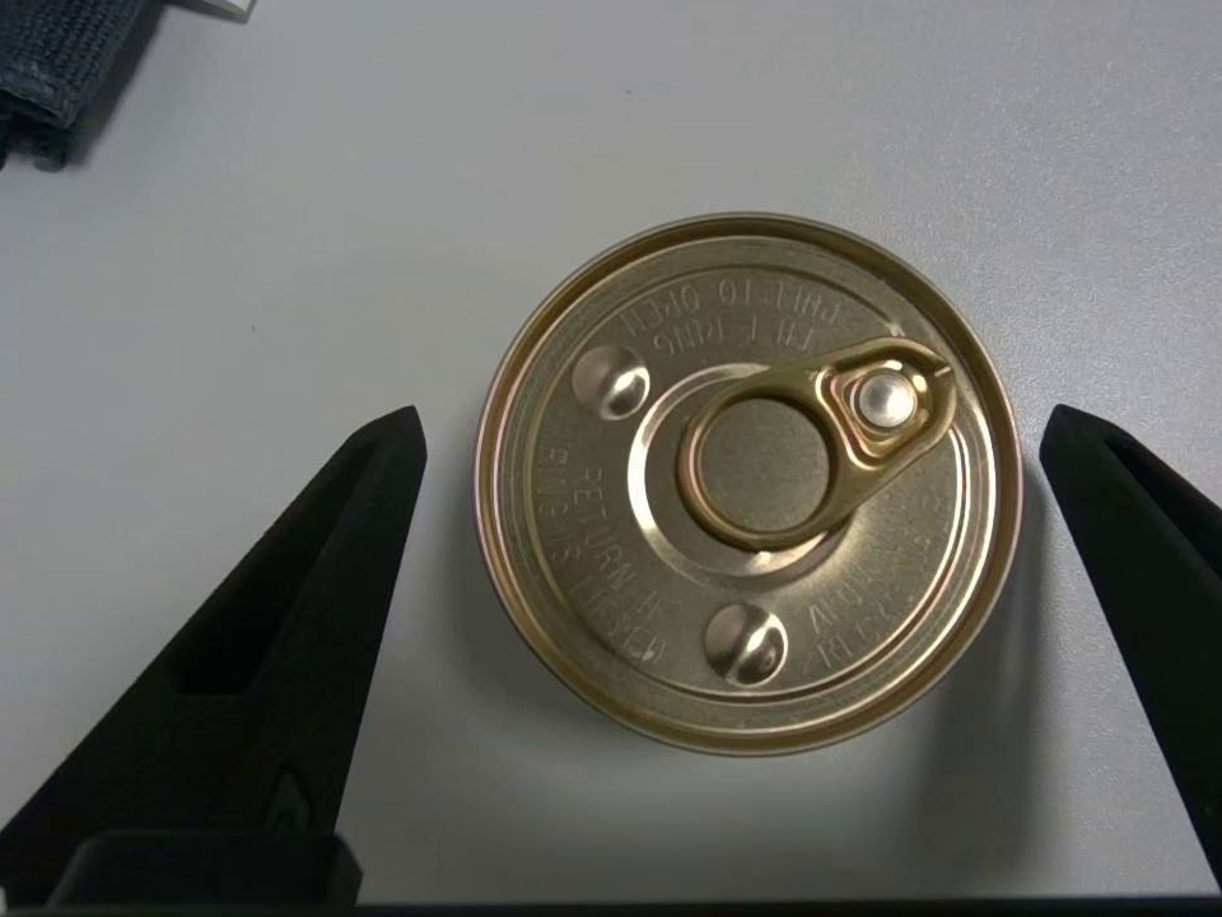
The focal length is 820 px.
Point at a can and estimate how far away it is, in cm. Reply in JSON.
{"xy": [746, 473], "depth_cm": 10.4}
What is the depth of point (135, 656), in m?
0.158
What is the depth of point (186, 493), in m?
0.162
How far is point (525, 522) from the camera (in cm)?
10.6
